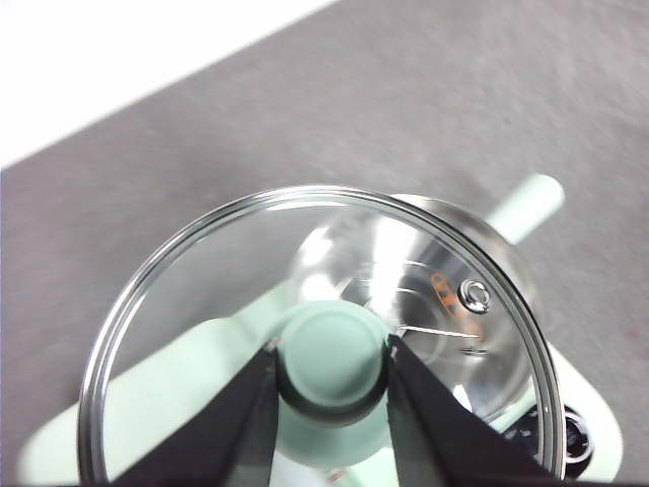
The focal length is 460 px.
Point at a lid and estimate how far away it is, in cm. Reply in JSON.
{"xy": [320, 269], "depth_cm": 19.4}
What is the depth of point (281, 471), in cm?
23.9
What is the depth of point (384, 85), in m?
0.552
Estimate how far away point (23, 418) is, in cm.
38.6
